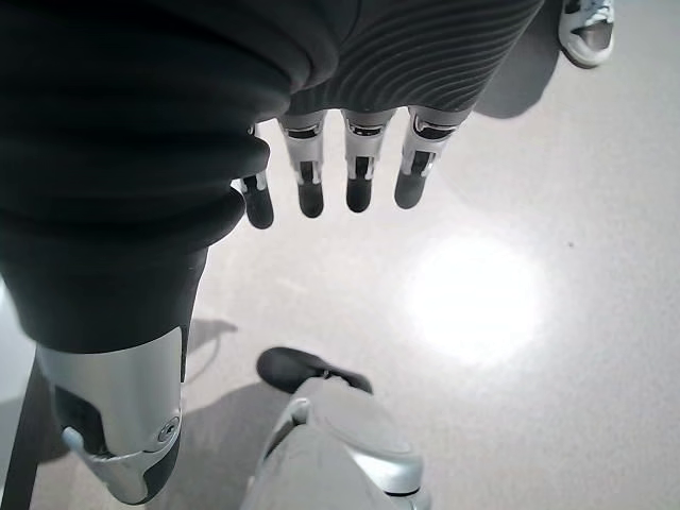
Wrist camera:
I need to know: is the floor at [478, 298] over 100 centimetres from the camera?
nope
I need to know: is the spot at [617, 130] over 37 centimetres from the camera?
yep
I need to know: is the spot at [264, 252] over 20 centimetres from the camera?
yep
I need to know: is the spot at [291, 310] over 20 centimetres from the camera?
yep
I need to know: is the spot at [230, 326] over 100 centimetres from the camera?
nope
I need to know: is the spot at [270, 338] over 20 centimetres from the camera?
yep
